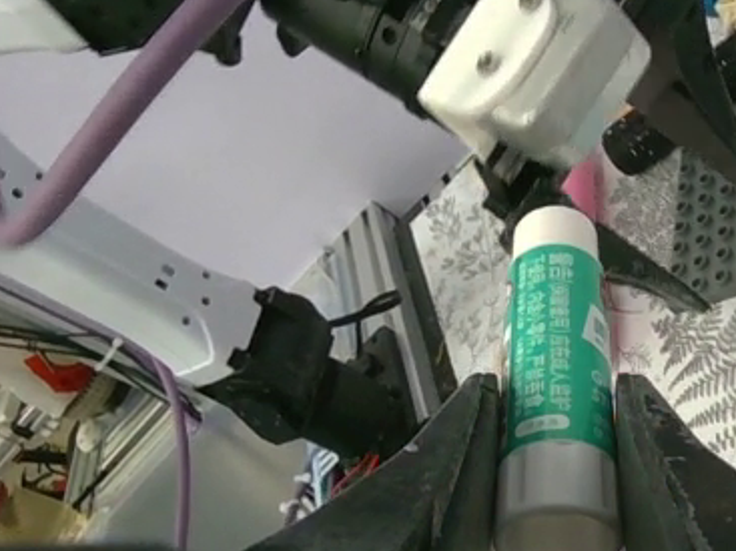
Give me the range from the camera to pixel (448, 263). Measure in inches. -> ~29.3 in
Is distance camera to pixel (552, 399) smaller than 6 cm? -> no
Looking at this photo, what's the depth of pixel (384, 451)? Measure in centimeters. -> ~66.3 cm
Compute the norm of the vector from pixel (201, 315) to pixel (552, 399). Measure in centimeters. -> ~46.1 cm
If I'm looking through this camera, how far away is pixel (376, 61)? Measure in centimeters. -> ~31.1 cm
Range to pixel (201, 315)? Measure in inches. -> ~22.7 in
